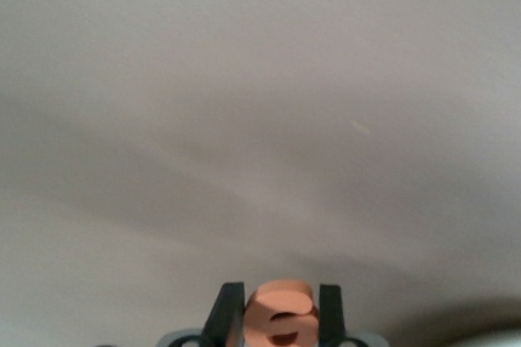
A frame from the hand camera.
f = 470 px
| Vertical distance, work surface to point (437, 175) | 0.0cm. |
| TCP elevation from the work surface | 5.8cm. |
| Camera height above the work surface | 20.1cm. |
